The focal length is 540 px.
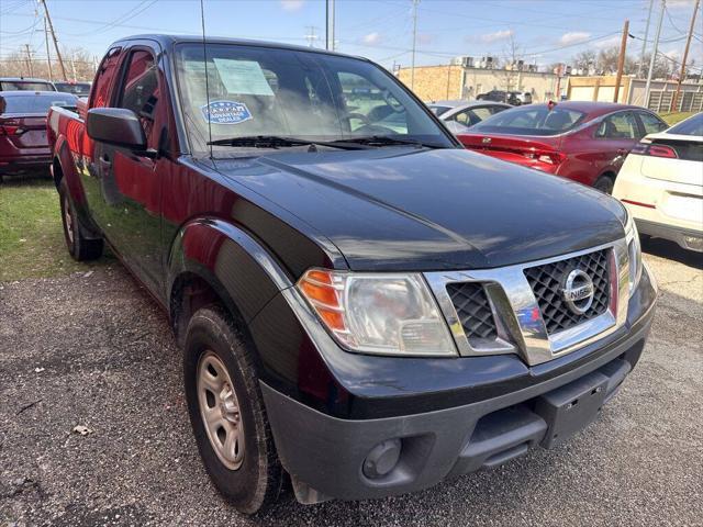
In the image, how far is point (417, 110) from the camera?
3.33 metres

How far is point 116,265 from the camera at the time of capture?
16.0 feet

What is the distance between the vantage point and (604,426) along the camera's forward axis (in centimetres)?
266

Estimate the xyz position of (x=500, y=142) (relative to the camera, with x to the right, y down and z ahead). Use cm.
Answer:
(178, -145, 643)

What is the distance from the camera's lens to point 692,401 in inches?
115

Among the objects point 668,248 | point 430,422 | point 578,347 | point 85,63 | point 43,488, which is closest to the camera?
point 430,422

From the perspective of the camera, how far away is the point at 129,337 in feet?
11.3

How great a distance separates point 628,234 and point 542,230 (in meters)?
0.60

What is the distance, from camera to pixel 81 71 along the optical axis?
71.6 meters

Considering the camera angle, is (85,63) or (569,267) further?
(85,63)

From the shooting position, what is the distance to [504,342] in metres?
1.60

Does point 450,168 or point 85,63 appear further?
point 85,63

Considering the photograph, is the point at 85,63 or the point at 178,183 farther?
the point at 85,63

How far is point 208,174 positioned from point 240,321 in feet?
2.28

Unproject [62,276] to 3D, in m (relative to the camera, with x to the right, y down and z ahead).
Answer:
(-2.48, 0.11, 4.59)

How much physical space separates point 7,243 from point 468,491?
17.6 ft

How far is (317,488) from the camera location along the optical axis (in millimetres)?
1568

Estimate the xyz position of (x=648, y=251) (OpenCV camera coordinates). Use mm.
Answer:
(3286, -128, 5934)

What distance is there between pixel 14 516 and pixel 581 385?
209 cm

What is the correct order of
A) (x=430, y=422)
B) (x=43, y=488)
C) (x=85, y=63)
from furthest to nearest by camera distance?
(x=85, y=63) → (x=43, y=488) → (x=430, y=422)

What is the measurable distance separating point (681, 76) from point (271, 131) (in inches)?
1545

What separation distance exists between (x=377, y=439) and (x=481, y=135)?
5879 mm

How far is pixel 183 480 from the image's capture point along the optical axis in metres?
2.19
